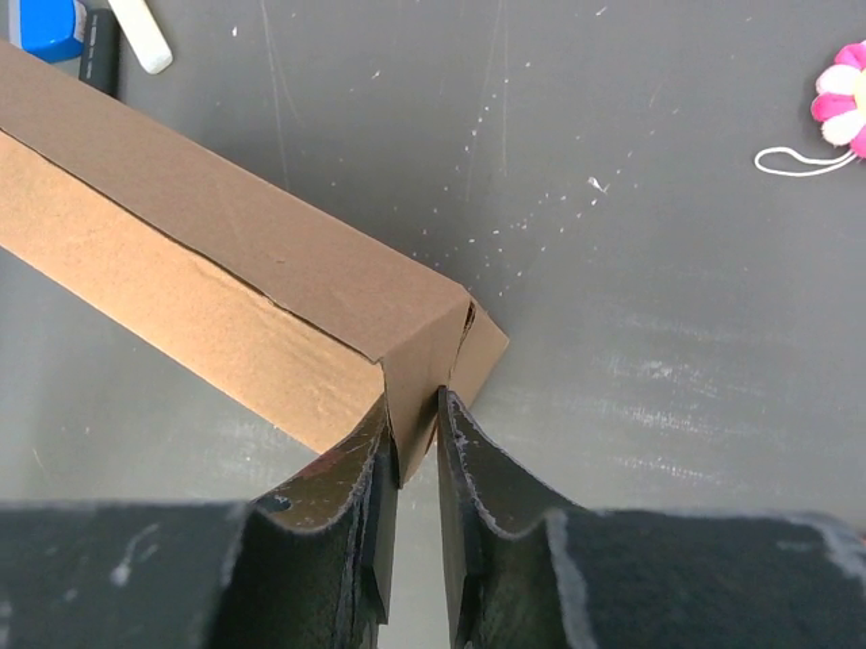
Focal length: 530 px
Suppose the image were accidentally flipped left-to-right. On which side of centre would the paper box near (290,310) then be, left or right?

Right.

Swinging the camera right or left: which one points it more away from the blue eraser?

Right.

